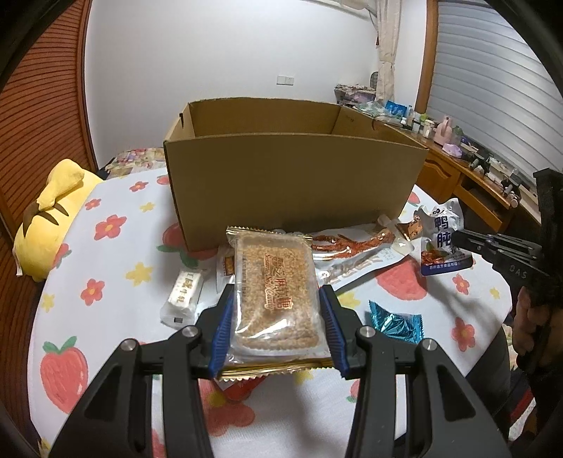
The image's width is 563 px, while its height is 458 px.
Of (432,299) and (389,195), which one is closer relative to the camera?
(432,299)

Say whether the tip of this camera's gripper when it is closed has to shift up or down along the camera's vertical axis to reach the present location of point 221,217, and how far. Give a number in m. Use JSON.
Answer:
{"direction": "up", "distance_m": 0.050}

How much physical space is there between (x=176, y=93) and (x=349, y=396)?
2144 millimetres

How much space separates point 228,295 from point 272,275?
0.028 metres

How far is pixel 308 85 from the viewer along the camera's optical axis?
1.779 metres

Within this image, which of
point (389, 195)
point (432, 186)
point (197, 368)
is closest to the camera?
point (197, 368)

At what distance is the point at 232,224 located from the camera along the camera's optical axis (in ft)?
0.693

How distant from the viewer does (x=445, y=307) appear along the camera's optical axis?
18.7 centimetres

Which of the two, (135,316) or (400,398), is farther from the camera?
(135,316)

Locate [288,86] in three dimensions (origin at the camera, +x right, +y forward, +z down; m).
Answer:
(0.079, 1.741, -1.423)

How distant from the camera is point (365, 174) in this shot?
0.217 metres

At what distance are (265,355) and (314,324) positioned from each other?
31mm

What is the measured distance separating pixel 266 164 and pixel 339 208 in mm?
109

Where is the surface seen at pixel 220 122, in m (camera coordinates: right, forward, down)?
(-0.106, 0.336, -0.196)

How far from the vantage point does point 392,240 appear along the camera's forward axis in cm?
24.9

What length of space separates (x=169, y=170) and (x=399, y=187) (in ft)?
0.875

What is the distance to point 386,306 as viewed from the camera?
0.620ft

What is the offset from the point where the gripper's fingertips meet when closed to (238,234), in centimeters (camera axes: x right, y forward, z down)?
(-2.7, 0.7, -3.5)

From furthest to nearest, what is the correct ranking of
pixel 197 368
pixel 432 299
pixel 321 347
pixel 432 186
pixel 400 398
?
pixel 432 186
pixel 432 299
pixel 400 398
pixel 321 347
pixel 197 368

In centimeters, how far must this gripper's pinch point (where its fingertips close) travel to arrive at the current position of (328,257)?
9.2

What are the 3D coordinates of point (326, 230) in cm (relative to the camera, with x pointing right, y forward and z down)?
(5.3, 24.3, -0.4)

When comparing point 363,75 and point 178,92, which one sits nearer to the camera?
point 178,92

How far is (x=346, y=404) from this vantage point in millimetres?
120

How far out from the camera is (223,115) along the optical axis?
1.083 ft

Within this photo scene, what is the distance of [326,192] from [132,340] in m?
0.207

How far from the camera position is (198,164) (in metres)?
0.156

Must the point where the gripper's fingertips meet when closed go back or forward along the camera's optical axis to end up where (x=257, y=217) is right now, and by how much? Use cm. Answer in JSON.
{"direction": "forward", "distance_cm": 8.4}
